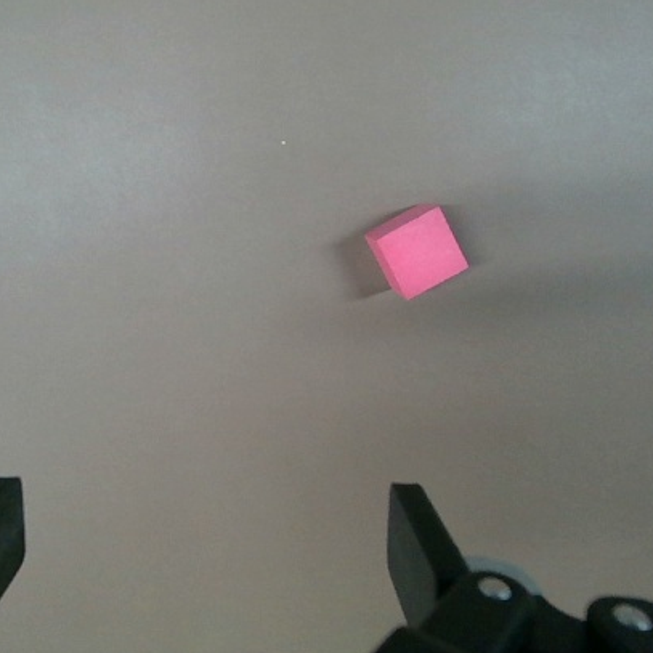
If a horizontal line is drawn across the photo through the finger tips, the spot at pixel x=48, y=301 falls above it.
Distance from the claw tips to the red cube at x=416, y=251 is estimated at 41cm.
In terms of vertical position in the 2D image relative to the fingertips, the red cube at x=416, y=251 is further up.
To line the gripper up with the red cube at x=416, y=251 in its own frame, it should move 15cm to the right and 6cm up.
